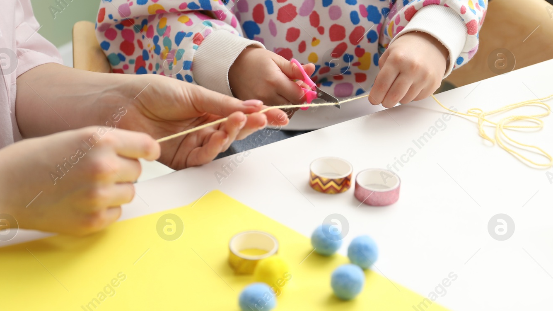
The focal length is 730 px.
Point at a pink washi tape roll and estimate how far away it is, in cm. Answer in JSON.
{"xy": [377, 186], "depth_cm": 70.2}
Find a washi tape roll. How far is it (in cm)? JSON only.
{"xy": [250, 249], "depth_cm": 63.1}
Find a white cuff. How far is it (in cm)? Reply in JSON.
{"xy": [440, 30], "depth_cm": 85.5}
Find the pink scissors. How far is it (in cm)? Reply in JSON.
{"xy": [314, 90], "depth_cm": 86.7}
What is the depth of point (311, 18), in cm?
102.6
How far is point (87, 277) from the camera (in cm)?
59.4
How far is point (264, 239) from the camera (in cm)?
62.6
